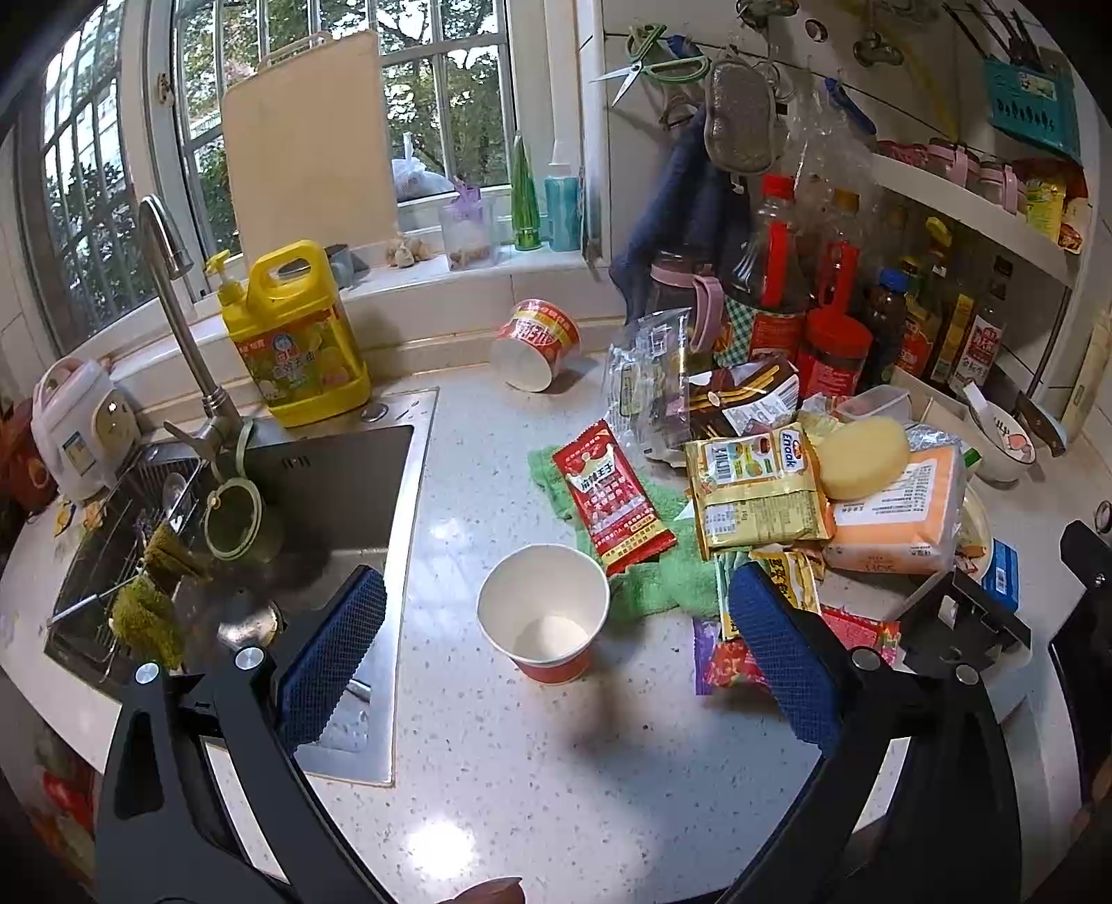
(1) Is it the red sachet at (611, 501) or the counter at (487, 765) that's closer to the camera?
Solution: counter
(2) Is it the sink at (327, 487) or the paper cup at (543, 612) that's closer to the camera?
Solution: paper cup
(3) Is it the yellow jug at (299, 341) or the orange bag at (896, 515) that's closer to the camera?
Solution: orange bag
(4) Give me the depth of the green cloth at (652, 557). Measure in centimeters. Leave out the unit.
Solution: 29.5
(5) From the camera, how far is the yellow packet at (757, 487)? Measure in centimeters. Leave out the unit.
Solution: 28.1
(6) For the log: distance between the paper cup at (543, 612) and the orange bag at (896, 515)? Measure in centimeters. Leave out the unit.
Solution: 25.5
